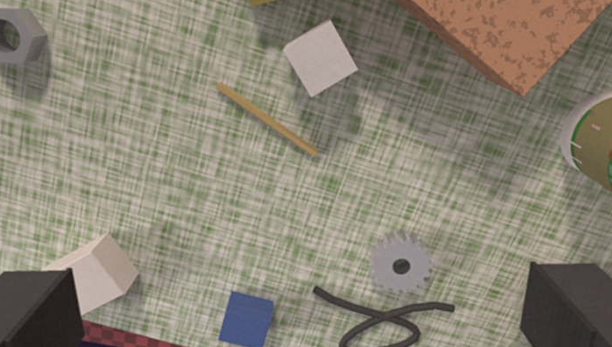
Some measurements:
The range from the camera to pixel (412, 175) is 344 millimetres.
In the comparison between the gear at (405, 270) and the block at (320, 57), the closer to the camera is the block.
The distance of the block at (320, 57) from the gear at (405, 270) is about 170 millimetres.
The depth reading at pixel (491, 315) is 383 millimetres.
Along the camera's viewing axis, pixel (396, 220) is 357 millimetres out.
